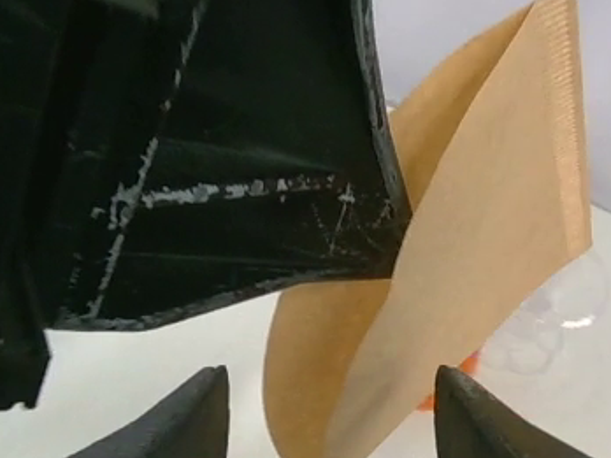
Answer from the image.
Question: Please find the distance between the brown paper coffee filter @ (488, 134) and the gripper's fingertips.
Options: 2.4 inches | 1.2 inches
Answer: 2.4 inches

